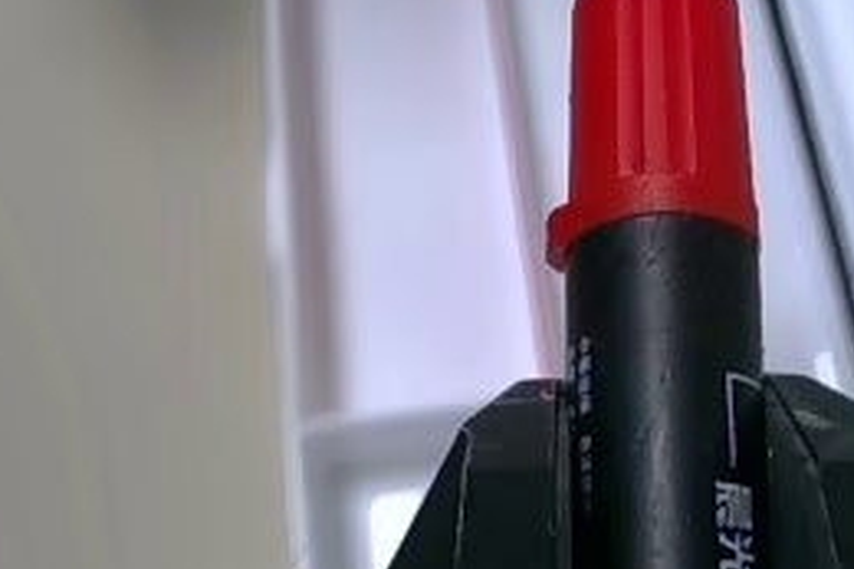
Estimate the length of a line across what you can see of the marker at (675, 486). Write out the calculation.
Actual size ≈ 1.6 cm
Opposite edges: (568, 491), (762, 482)
Size in pixels = sqrt((762 - 568)^2 + (491 - 482)^2) = 194 px
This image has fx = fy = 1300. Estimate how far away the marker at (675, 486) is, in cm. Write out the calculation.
Depth = focal length * actual size / size in pixels = 1300 * 1.6 / 194 = 10.7 cm
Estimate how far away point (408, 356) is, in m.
0.198
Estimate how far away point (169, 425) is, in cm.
19.5
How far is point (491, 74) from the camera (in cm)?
22.0
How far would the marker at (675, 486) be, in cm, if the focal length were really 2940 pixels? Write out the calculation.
Depth = focal length * actual size / size in pixels = 2940 * 1.6 / 194 = 24.2 cm
